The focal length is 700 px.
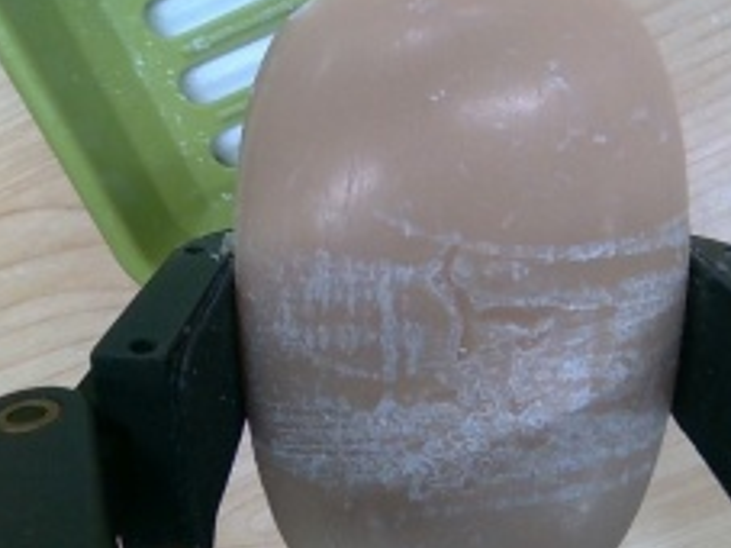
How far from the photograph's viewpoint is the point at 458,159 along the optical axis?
0.06 m

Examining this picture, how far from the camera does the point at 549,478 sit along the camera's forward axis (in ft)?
0.25

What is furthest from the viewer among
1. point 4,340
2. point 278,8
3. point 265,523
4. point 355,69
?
point 265,523

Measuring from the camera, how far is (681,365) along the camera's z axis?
0.08m

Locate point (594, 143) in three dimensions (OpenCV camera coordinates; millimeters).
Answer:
(22, -12, 66)

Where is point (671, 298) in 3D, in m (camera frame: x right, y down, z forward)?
(0.033, 0.003, 0.073)

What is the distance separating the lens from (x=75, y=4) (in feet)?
0.54

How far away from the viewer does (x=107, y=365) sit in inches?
2.58

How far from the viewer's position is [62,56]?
159mm

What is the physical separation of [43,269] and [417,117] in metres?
0.17

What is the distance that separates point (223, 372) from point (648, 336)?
0.150ft

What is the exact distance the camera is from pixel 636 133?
0.07 metres

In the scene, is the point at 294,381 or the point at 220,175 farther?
the point at 220,175

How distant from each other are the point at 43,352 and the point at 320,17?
0.18m

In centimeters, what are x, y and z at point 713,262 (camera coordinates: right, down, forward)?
(4.0, -0.1, 7.9)

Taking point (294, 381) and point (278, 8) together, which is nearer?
point (294, 381)

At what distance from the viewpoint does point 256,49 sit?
0.18m

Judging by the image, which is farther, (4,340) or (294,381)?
(4,340)

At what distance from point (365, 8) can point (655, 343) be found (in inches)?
1.80

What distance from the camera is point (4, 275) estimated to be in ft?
0.68

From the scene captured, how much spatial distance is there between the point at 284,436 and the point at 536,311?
3.1 cm

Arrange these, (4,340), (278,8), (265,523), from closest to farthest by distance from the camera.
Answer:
(278,8), (4,340), (265,523)
